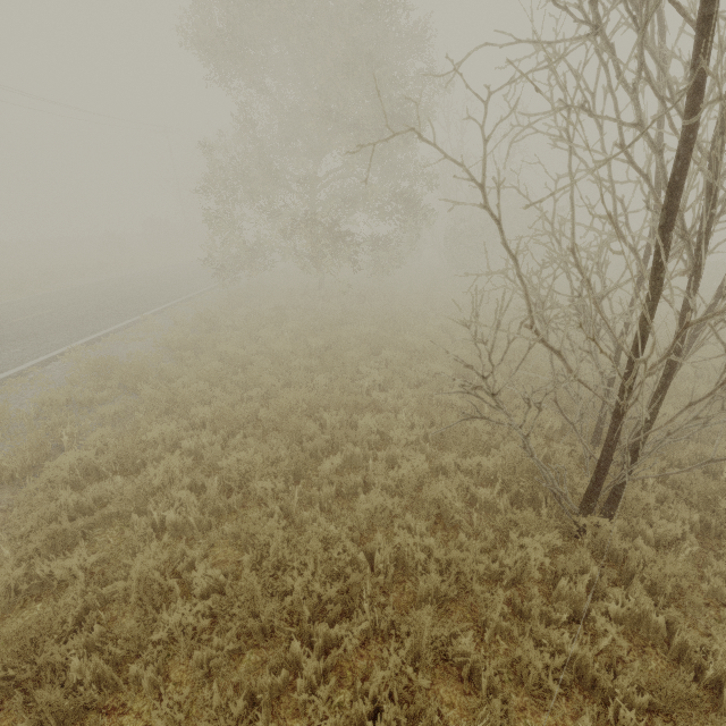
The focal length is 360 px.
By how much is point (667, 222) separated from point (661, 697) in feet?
13.0

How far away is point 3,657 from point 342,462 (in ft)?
13.7

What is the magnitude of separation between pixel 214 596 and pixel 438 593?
2.40 metres

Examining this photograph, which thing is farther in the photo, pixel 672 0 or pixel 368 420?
pixel 368 420

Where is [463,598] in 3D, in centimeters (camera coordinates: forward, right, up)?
(400, 111, -260)

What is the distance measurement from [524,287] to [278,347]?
8.01m

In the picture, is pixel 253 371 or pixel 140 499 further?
pixel 253 371

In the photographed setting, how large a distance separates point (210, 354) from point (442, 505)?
808 cm

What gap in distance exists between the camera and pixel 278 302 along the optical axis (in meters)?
15.9

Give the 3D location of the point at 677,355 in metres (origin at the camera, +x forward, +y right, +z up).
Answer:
(4.00, 3.47, 0.08)

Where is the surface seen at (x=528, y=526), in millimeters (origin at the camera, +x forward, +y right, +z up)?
(4555, 2071, -2057)

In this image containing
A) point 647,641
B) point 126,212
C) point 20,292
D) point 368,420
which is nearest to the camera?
point 647,641

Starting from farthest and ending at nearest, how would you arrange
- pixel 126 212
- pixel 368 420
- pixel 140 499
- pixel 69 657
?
pixel 126 212 > pixel 368 420 > pixel 140 499 > pixel 69 657

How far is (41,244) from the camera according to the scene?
31.8 meters

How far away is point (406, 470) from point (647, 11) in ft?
17.2

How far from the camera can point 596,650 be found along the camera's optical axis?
11.1 ft

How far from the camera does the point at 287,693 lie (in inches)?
130

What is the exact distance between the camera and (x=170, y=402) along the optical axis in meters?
7.30

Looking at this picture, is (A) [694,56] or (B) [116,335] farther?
(B) [116,335]

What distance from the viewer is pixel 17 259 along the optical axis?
96.2ft

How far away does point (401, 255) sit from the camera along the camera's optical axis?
17703 millimetres

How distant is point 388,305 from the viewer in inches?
622
